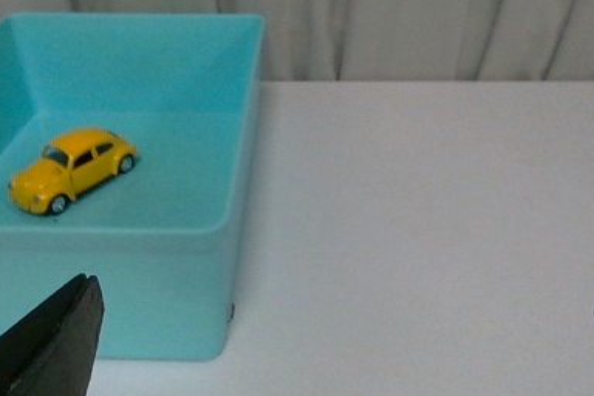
Robot, how far are your fingertips from the yellow beetle toy at (71, 169)? Answer: 40.7 centimeters
